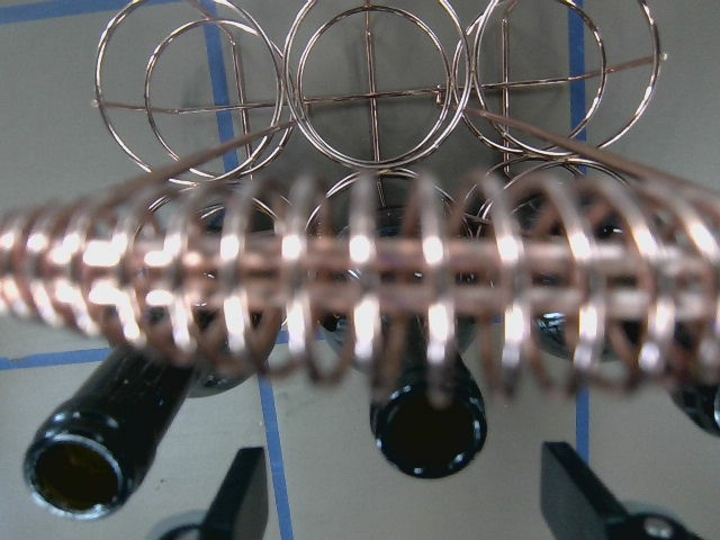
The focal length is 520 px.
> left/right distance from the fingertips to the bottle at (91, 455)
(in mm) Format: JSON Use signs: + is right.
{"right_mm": -77}
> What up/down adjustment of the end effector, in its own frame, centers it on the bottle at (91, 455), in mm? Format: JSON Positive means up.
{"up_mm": 18}
